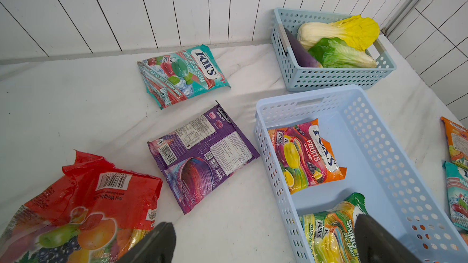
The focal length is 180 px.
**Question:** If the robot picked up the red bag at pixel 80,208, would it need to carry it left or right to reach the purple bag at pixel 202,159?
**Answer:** Right.

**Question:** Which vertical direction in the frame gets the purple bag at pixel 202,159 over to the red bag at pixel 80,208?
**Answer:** Down.

